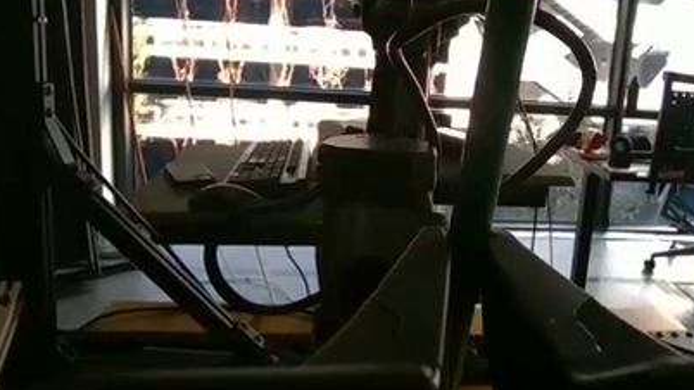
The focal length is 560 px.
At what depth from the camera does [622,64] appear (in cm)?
331.6

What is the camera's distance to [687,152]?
2.04 meters

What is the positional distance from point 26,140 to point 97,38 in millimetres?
2970

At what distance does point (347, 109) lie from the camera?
132.82 inches

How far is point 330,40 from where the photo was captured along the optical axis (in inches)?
128.90

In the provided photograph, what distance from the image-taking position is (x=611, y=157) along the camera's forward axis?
2.21 metres

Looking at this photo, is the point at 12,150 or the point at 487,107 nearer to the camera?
the point at 487,107

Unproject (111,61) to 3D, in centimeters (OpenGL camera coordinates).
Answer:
(-136.6, 78.9, -340.5)

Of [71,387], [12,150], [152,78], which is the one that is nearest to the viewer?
[71,387]

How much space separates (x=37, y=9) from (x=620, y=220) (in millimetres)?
3575

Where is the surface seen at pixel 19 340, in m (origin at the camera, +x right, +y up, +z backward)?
(-0.310, -0.138, -0.584)

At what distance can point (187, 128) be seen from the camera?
3.51 m

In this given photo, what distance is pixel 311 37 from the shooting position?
327.9 cm

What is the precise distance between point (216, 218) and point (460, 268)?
880mm

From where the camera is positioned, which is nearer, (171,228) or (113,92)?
(171,228)

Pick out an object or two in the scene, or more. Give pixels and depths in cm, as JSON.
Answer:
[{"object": "dark pencil", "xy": [496, 106], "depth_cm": 9.2}]

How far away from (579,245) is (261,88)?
6.597ft

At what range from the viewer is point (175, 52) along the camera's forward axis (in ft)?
11.11
